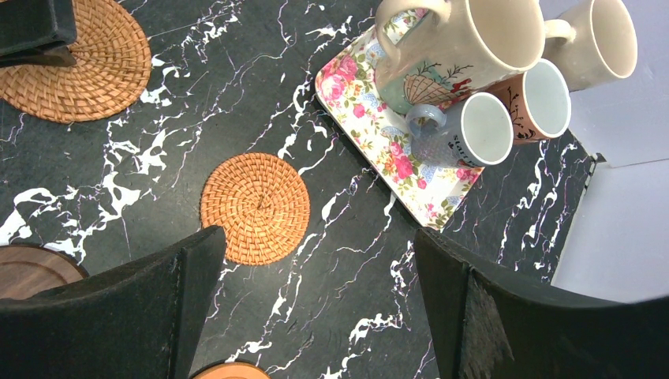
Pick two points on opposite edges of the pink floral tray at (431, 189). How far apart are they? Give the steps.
Physical size: about 21.3 cm
Edges: (338, 54), (456, 207)
Apparent size = sqrt((456 - 338)^2 + (207 - 54)^2) = 193 px
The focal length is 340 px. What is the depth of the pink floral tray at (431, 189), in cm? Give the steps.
Distance = focal length * physical size / apparent size = 340 * 21.3 / 193 = 37.5 cm
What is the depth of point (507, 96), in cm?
33.8
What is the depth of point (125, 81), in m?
0.26
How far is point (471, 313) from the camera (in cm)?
9.0
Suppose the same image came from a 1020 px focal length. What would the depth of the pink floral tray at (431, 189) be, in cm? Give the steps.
Distance = focal length * physical size / apparent size = 1020 * 21.3 / 193 = 112.6 cm
